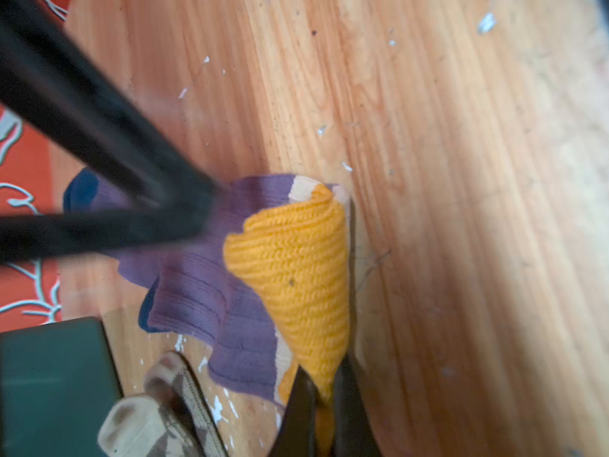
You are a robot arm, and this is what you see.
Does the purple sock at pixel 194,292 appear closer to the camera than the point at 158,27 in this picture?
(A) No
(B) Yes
(B) Yes
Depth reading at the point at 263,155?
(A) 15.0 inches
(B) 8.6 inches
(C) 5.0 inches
(C) 5.0 inches
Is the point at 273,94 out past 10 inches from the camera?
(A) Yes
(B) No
(B) No
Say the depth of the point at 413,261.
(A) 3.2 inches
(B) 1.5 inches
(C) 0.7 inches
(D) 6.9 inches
(A) 3.2 inches
